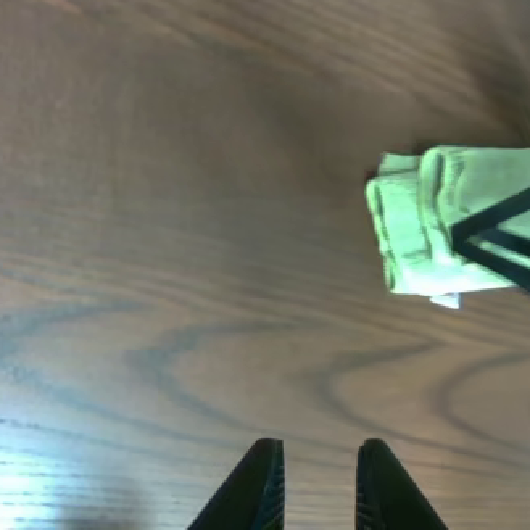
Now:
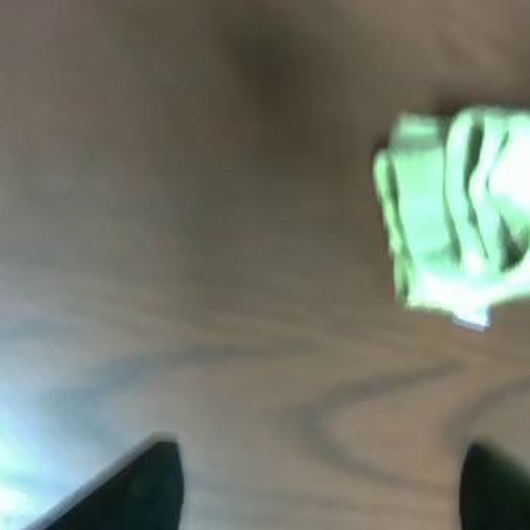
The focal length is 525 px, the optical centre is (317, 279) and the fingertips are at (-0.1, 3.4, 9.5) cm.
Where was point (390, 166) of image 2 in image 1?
[377, 191]
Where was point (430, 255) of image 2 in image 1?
[409, 255]
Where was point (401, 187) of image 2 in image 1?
[386, 205]
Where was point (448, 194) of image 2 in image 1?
[421, 209]
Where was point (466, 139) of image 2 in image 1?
[433, 169]
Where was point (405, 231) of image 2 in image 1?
[389, 237]
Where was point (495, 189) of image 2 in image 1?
[456, 204]
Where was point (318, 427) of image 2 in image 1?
[325, 387]
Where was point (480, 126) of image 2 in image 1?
[443, 159]
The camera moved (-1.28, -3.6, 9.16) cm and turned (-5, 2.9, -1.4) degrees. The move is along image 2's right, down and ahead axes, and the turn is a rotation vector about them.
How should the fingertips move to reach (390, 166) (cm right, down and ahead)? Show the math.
Match in image 1: (377, 191)
Lens distortion: small
Corrected for the turn = (377, 191) rotated by (5, -2.9, 1.4) degrees = (354, 145)
Disparity in x = 354 - 390 = -36 px
Pixels from centre = 354 - 317 = 37 px
Depth = (focal length * move right - pixels from centre * move ahead) / disparity = (525 * (-1.28) - 37 * 9.16) / (-36) = (-672 - 338.92) / (-36) = -1010.92 / (-36) = 28.1 cm
Right of the camera = (x - centre x) * depth / focal length = (390 - 317) * 28.1 / 525 = 3.9 cm
Down from the camera = (y - centre y) * depth / focal length = (166 - 279) * 28.1 / 525 = -6.0 cm
From the fingertips = (right, down, depth) - fingertips = (3.9, -6.0, 28.1) - (-0.1, 3.4, 9.5) = (4.0, -9.4, 18.6) cm
If I closed now, would that point be between the fingertips? no
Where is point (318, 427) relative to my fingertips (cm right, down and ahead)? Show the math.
Match in image 1: (325, 387)
Lens distortion: small
Corrected for the turn = (325, 387) rotated by (5, -2.9, 1.4) degrees = (296, 340)
Disparity in y = 340 - 427 = -87 px
Pixels from centre = 340 - 279 = 61 px
Depth = (focal length * move down - pixels from centre * move ahead) / disparity = (525 * (-3.6) - 61 * 9.16) / (-87) = (-1890 - 558.76) / (-87) = -2448.76 / (-87) = 28.1 cm
Right of the camera = (x - centre x) * depth / focal length = (318 - 317) * 28.1 / 525 = 0.1 cm
Down from the camera = (y - centre y) * depth / focal length = (427 - 279) * 28.1 / 525 = 7.9 cm
From the fingertips = (right, down, depth) - fingertips = (0.1, 7.9, 28.1) - (-0.1, 3.4, 9.5) = (0.2, 4.5, 18.6) cm
If I closed now, would that point be between the fingertips? no
